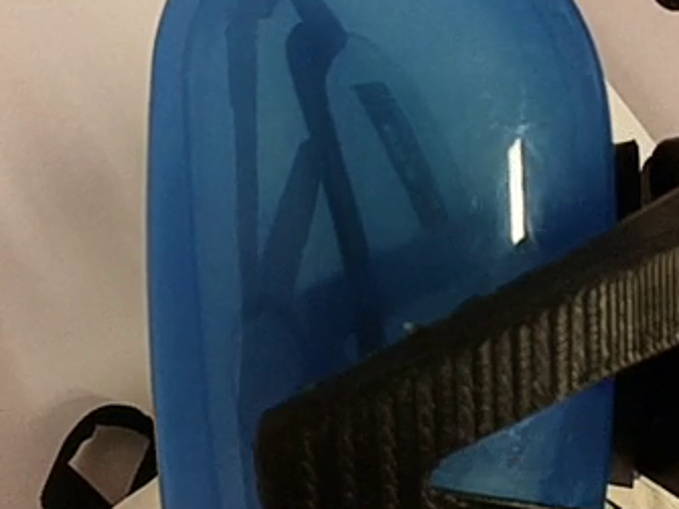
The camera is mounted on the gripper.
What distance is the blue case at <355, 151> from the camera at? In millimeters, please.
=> 67 millimeters from the camera.
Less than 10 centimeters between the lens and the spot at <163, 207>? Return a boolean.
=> True
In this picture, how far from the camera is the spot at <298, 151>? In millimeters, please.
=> Approximately 67 millimeters.
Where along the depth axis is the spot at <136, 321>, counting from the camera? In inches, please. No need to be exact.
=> I'd estimate 13 inches.
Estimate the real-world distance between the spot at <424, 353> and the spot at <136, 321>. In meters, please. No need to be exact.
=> Around 0.30 meters, point to point.
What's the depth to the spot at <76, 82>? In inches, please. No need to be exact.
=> About 15 inches.
